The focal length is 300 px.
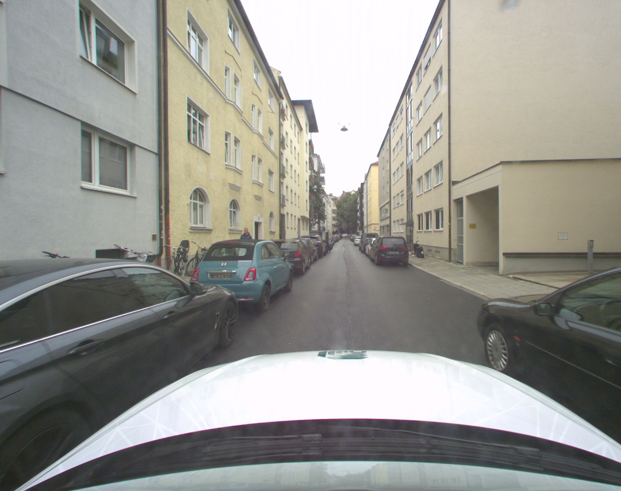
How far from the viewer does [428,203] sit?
19.7m

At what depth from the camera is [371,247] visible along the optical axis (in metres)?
21.0

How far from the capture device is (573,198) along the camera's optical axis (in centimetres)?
983

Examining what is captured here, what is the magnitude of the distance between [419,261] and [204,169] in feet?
40.4

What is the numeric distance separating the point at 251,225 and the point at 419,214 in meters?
12.6

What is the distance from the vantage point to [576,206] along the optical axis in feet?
32.3

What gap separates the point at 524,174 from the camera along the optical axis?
33.2 feet

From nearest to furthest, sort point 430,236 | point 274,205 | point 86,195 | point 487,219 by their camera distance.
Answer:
point 86,195
point 487,219
point 430,236
point 274,205

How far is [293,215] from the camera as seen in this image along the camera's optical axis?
3426 cm

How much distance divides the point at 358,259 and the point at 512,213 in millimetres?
10354

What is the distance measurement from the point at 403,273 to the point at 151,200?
31.1 ft

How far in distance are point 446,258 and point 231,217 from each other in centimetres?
1213

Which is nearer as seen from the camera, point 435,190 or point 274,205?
point 435,190

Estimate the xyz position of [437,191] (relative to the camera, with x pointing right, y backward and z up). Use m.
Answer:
(7.86, -17.58, 3.23)

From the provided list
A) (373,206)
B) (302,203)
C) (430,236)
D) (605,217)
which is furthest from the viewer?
(373,206)

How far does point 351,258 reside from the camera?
2085cm

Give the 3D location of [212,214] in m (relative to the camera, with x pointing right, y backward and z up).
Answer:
(-4.23, -13.55, 1.37)

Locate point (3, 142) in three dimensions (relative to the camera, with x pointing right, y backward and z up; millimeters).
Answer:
(-5113, -5495, 1709)

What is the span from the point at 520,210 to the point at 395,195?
23.2 m

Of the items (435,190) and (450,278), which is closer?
(450,278)

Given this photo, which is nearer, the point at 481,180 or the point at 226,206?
the point at 481,180

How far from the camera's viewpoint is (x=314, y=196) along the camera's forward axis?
177ft

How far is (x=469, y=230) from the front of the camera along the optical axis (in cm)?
1358
